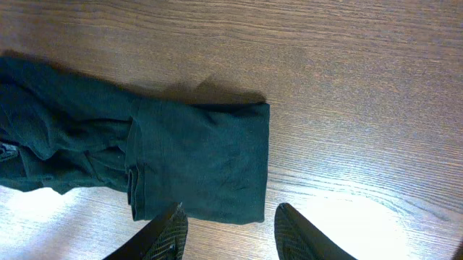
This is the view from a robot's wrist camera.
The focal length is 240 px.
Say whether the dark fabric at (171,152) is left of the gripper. yes
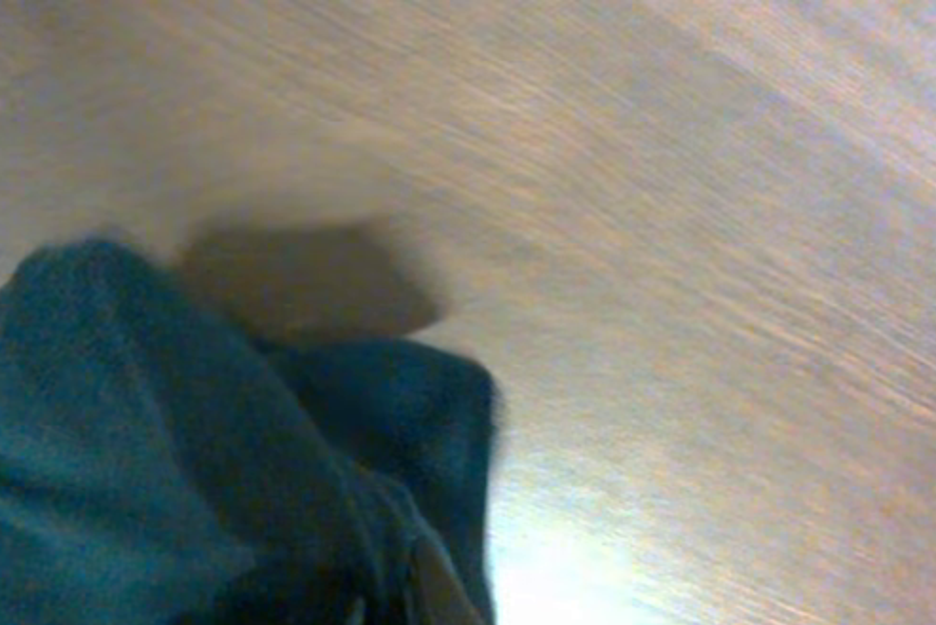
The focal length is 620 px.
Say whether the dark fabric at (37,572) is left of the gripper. yes
